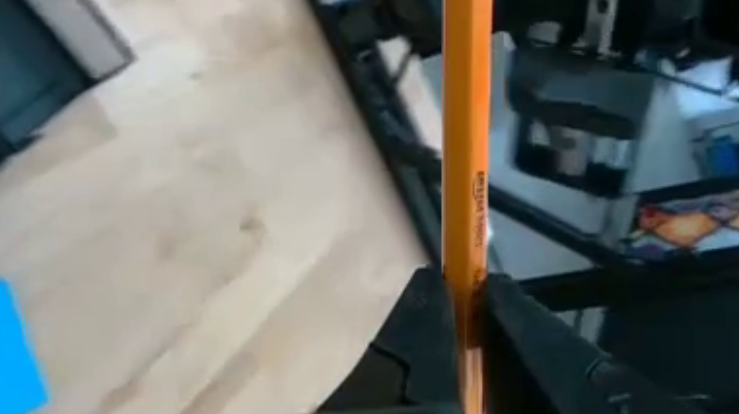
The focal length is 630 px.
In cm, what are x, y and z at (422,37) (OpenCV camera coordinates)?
(5.6, -17.4, 64.2)

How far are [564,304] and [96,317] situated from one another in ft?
1.604

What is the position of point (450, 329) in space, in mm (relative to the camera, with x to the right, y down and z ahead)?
(11, 16, 83)

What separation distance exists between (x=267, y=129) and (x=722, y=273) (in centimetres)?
46.2

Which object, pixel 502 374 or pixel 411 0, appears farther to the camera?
pixel 411 0

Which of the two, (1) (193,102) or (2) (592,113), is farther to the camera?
(1) (193,102)

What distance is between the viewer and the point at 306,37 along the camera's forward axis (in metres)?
0.643

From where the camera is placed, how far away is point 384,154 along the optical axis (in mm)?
715

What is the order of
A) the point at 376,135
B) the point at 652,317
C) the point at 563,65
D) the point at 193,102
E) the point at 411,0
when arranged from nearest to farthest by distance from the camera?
1. the point at 563,65
2. the point at 193,102
3. the point at 411,0
4. the point at 376,135
5. the point at 652,317

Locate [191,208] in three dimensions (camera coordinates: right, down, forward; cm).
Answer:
(-13.4, 0.1, 49.1)

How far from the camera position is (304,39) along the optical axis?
2.098 feet

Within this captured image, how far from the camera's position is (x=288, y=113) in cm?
60.3

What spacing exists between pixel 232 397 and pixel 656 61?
0.386m

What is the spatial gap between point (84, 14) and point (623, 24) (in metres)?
0.322

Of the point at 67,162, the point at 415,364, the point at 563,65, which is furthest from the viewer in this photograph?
the point at 67,162

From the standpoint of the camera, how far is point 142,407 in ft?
1.413

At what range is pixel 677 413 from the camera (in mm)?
60

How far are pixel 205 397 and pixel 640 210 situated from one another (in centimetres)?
443.0

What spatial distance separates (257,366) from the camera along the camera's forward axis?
0.517 metres

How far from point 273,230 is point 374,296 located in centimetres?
15.0

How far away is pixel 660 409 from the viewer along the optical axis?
0.201ft

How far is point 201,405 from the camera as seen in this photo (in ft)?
1.532
